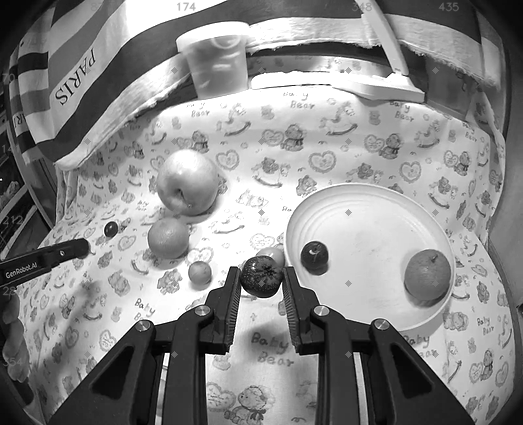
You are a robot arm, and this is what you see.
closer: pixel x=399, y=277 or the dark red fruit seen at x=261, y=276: the dark red fruit seen at x=261, y=276
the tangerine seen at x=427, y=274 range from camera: 12.2 centimeters
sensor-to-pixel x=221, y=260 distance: 21.2 centimeters
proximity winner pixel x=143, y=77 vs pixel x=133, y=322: pixel x=133, y=322
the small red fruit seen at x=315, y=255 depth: 17.5 centimeters
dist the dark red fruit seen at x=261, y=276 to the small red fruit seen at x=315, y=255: 7.9 centimeters
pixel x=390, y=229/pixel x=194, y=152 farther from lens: pixel x=194, y=152
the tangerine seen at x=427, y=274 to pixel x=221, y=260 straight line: 20.6 centimeters
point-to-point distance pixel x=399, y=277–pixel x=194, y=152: 28.0 centimeters
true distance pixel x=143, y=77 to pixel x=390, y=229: 37.7 centimeters
